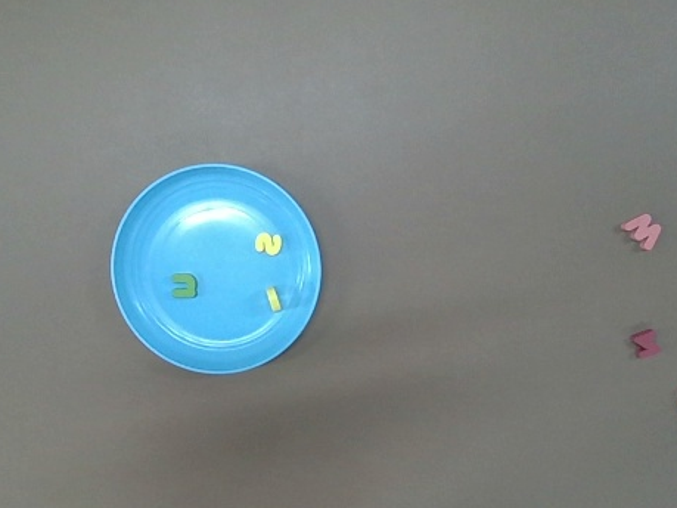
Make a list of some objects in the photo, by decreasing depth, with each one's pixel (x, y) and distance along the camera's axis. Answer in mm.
- blue plate: [216, 268]; 554 mm
- yellow letter: [264, 242]; 545 mm

